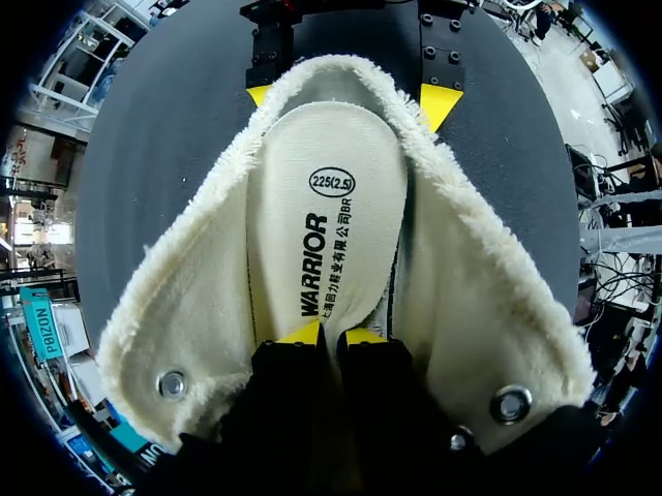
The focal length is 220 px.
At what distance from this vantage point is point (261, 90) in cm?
9.4

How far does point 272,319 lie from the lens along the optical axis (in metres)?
0.09

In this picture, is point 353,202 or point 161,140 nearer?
point 353,202

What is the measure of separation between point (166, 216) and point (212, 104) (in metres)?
0.09

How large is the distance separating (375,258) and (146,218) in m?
0.18

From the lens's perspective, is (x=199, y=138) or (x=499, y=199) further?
(x=199, y=138)

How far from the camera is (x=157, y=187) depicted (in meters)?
0.13

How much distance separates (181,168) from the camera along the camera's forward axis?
0.419 feet

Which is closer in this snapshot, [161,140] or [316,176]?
[316,176]

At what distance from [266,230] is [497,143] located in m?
0.14

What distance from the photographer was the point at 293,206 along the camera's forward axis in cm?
8.0

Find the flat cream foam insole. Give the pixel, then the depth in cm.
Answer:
(326, 227), 8.1 cm

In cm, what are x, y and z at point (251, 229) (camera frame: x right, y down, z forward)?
(-3.3, -0.5, 8.4)

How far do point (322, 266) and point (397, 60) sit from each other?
144 mm

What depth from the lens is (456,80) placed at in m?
0.07

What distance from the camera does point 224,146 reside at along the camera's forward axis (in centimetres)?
12.2

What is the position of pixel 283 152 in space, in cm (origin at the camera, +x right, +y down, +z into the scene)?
(-1.9, -3.5, 7.7)

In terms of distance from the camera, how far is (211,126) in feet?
0.41
